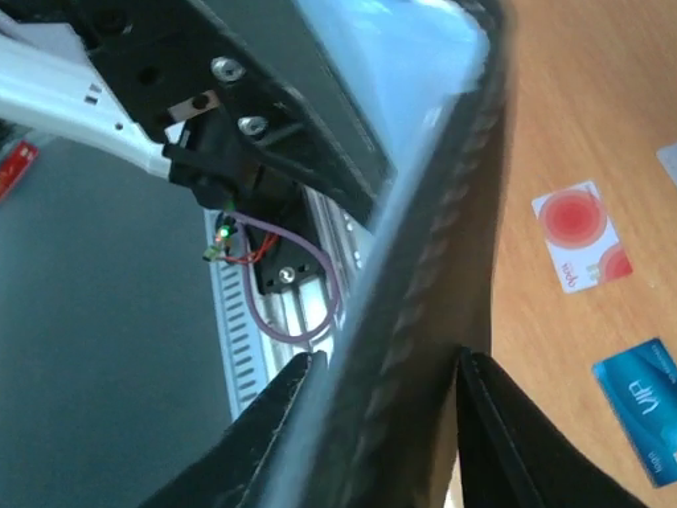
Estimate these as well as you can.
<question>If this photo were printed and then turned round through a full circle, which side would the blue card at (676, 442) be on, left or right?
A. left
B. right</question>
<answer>B</answer>
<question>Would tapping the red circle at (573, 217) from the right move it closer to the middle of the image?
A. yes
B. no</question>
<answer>A</answer>
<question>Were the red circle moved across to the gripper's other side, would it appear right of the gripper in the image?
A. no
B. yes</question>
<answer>A</answer>
